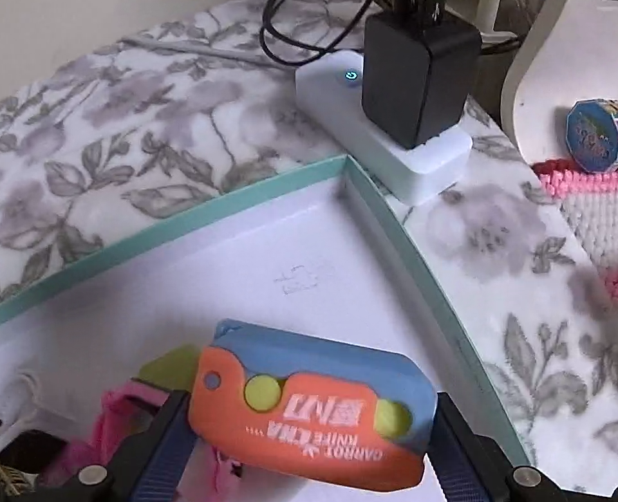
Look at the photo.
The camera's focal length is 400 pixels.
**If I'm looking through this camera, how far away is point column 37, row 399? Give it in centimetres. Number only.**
13.8

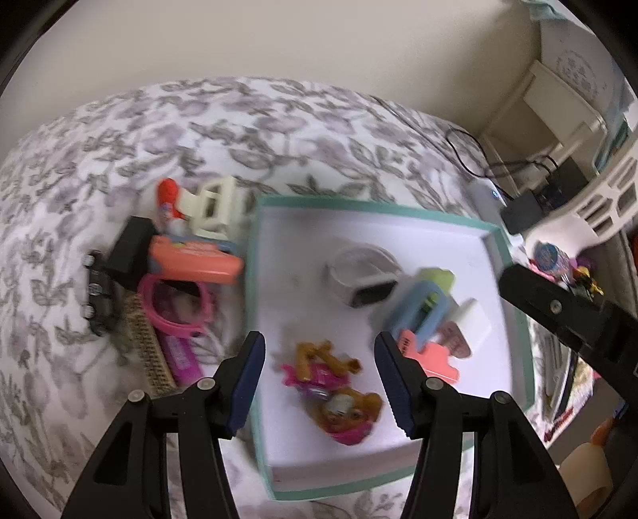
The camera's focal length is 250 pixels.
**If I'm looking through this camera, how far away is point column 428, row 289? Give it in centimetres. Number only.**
20.0

